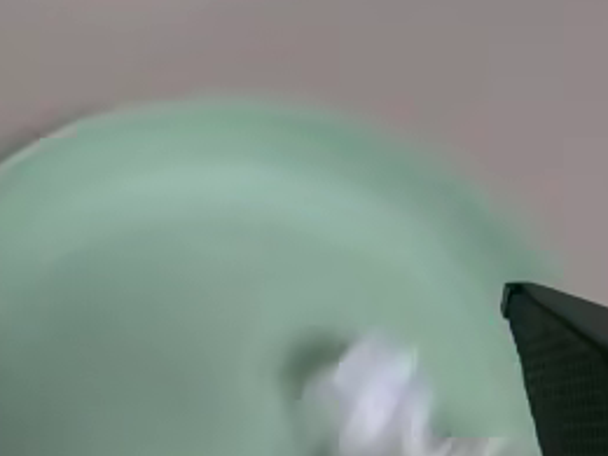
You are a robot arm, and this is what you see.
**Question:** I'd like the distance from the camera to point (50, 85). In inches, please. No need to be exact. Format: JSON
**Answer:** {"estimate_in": 11}

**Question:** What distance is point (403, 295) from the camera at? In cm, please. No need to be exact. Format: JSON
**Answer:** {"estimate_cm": 27}

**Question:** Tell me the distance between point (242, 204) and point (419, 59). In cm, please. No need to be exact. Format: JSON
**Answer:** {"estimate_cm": 11}

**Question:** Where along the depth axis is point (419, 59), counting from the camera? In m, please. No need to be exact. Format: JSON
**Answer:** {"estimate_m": 0.34}

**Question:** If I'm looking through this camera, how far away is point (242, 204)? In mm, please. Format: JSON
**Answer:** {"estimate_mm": 268}

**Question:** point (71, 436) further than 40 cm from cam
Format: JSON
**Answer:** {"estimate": false}

